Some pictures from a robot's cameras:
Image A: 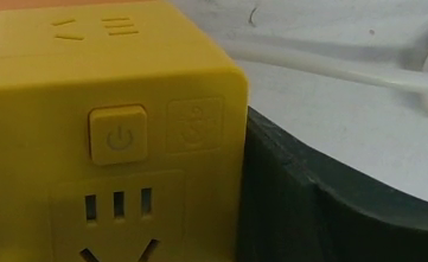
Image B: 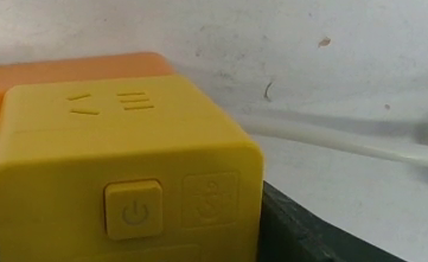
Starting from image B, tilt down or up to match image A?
down

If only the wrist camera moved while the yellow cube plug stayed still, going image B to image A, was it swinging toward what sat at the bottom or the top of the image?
the bottom

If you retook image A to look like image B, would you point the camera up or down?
up

